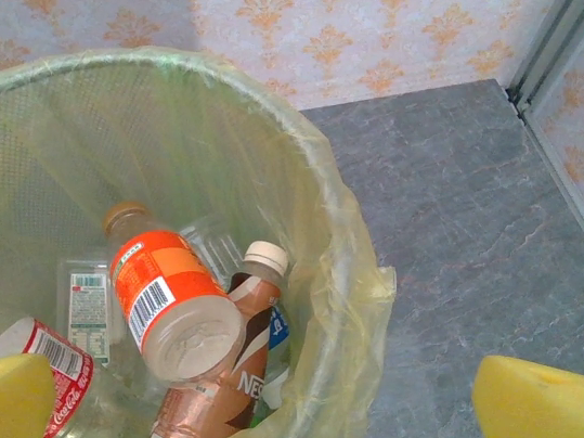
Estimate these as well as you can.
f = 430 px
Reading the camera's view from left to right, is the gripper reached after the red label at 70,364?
yes

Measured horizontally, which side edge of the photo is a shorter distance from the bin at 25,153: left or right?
left

